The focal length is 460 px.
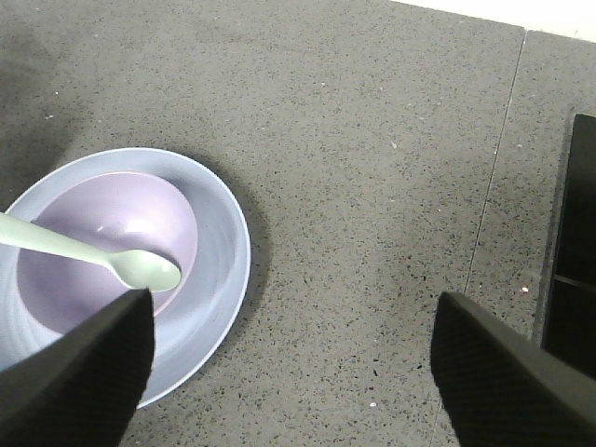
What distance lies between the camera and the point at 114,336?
95mm

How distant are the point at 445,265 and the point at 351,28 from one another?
0.975ft

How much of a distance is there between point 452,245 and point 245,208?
185mm

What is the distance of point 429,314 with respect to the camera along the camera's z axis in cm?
37.0

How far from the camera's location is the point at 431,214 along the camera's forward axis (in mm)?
411

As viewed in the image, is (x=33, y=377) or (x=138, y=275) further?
(x=138, y=275)

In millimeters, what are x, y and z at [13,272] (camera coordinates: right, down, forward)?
(-243, 52, 396)

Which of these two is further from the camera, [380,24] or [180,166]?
[380,24]

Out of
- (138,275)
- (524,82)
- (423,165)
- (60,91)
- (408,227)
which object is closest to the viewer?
(138,275)

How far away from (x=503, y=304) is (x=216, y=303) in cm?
22.9

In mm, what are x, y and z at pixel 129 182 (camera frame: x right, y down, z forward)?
(-140, -23, 383)

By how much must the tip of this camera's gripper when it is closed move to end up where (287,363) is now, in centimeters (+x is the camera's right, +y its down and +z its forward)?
(-1.0, 8.8, 23.8)

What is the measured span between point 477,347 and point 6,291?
40.6 cm

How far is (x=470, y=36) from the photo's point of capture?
20.09 inches

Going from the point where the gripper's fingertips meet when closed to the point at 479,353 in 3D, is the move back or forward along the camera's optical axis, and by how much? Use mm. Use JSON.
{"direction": "back", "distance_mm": 23}

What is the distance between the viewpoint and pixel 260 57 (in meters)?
0.52

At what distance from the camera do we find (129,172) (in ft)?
1.23

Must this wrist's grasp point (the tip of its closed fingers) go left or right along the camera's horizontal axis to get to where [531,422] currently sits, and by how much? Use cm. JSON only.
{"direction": "right", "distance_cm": 3.9}

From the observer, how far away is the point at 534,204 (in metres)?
0.41

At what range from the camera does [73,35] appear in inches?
21.74

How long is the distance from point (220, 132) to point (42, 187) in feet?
0.56

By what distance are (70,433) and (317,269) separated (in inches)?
12.60

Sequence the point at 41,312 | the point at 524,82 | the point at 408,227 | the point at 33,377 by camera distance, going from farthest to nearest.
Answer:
the point at 524,82 > the point at 408,227 > the point at 41,312 > the point at 33,377

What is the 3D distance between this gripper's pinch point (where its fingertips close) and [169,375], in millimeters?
255

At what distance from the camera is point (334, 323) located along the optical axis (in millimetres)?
371

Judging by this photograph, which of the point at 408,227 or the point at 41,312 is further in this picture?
the point at 408,227

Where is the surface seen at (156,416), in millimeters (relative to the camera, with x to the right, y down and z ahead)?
(-106, 153, 347)
